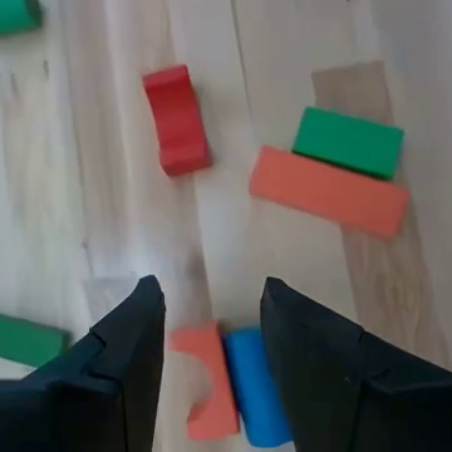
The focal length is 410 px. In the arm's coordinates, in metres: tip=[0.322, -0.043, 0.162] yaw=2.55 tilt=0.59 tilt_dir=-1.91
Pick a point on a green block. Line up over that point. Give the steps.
Green block: at (349, 142)
Going straight down, the gripper lands at: (230, 311)
Gap right in the image ≈ 0.075 m
Gap up in the image ≈ 0.100 m
Image right, in the arm's axes = (cos(yaw), sin(yaw)) = (cos(2.55), sin(2.55)) = (-0.830, 0.558)
Image up, in the arm's axes = (-sin(yaw), cos(yaw)) = (-0.558, -0.830)
Move = gap right · image right + gap up · image up = 0.075 · (-0.830, 0.558) + 0.100 · (-0.558, -0.830) = (-0.118, -0.041) m
New position = tip + move = (0.322, -0.043) + (-0.118, -0.041) = (0.204, -0.084) m
Length of the move = √((-0.118)² + (-0.041)²) = 0.125 m
Already lined up (within 0.02 m)? 0.125 ≥ 0.02, so no
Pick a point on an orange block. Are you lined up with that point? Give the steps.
Orange block: at (354, 200)
Going straight down, the gripper lands at: (230, 311)
Gap right in the image ≈ 0.075 m
Gap up in the image ≈ 0.064 m
Image right, in the arm's axes = (cos(yaw), sin(yaw)) = (cos(2.55), sin(2.55)) = (-0.830, 0.558)
Image up, in the arm's axes = (-sin(yaw), cos(yaw)) = (-0.558, -0.830)
Move = gap right · image right + gap up · image up = 0.075 · (-0.830, 0.558) + 0.064 · (-0.558, -0.830) = (-0.098, -0.011) m
New position = tip + move = (0.322, -0.043) + (-0.098, -0.011) = (0.224, -0.054) m
Length of the move = √((-0.098)² + (-0.011)²) = 0.099 m
Lined up (within 0.02 m)? 0.099 ≥ 0.02, so no
